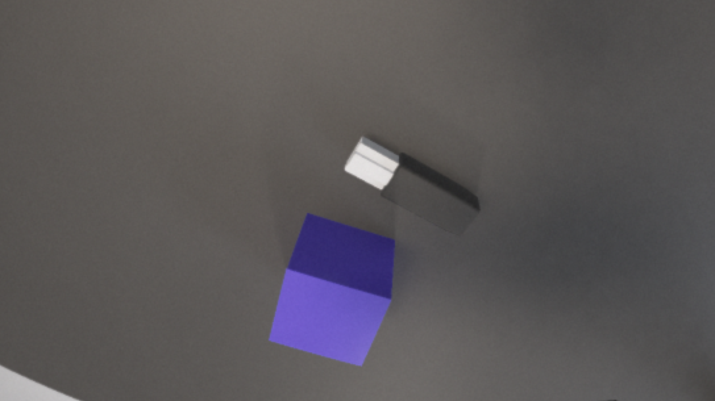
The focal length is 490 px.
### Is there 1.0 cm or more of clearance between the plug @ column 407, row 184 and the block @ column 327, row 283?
Yes

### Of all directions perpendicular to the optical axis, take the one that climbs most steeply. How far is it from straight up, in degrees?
60

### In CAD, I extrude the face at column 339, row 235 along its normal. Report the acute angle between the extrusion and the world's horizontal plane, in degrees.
0

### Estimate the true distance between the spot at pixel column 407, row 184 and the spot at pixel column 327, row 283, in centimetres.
4.3

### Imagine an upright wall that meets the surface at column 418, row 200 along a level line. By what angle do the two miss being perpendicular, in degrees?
0

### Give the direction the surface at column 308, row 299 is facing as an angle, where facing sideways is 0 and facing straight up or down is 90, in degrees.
90

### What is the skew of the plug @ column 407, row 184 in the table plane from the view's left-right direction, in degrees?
28

